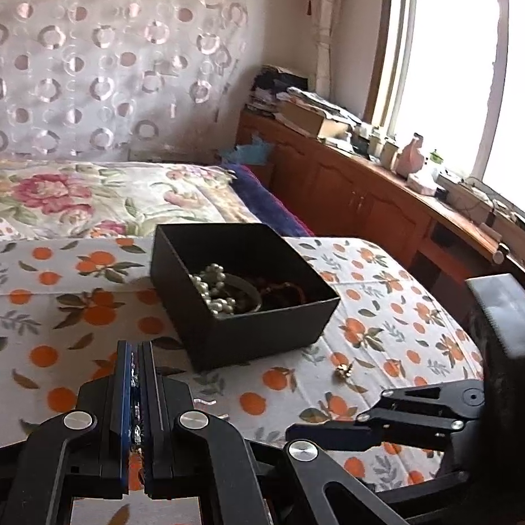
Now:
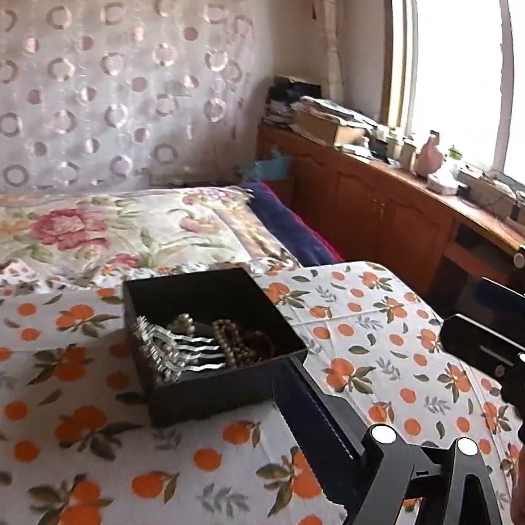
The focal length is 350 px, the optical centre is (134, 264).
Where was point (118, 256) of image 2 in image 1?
[104, 222]
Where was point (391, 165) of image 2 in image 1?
[372, 162]
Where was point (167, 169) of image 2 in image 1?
[147, 145]
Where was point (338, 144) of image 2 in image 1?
[321, 136]
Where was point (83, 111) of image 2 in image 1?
[69, 81]
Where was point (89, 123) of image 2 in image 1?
[74, 94]
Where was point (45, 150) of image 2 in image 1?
[27, 117]
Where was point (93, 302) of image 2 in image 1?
[113, 250]
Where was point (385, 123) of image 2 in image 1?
[369, 121]
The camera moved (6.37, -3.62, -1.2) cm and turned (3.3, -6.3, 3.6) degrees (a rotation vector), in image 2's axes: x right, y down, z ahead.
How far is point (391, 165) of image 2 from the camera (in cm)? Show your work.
Same point in image 1: (372, 162)
Lens distortion: too large to triangulate
Depth ≈ 131.5 cm
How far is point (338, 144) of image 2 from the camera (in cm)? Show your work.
Same point in image 1: (321, 136)
Lens distortion: too large to triangulate
Depth ≈ 149.8 cm
